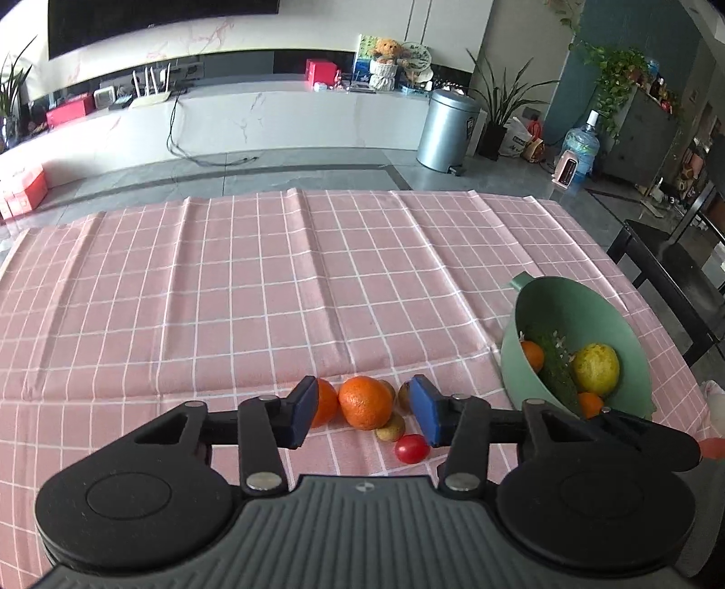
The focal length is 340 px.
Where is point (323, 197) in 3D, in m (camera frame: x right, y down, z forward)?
(-0.064, -0.170, 0.524)

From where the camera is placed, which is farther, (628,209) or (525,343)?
(628,209)

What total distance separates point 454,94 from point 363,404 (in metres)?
1.681

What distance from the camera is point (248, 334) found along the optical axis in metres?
0.332

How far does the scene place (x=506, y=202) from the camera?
62.8cm

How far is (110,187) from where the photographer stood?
3.804 ft

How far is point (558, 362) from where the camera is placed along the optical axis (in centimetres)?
31.8

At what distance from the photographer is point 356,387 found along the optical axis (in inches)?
10.24

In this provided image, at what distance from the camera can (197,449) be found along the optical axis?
0.070 meters

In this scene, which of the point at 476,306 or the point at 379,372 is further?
the point at 476,306

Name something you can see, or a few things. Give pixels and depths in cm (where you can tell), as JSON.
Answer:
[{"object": "metal bin", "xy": [447, 129], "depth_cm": 143.6}, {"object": "dark chair", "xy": [671, 272]}, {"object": "tomato", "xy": [411, 449], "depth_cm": 25.9}, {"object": "bowl", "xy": [544, 295], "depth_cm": 35.6}]

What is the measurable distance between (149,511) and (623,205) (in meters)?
3.087

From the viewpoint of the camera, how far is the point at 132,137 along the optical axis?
3.834 ft

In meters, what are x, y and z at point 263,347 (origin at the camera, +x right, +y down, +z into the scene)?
(-0.099, 0.044, 0.324)

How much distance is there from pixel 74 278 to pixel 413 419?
18.21 inches

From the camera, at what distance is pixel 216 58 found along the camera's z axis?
1260 mm

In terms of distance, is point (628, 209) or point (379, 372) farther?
point (628, 209)

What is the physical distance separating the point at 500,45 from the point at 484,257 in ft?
6.444
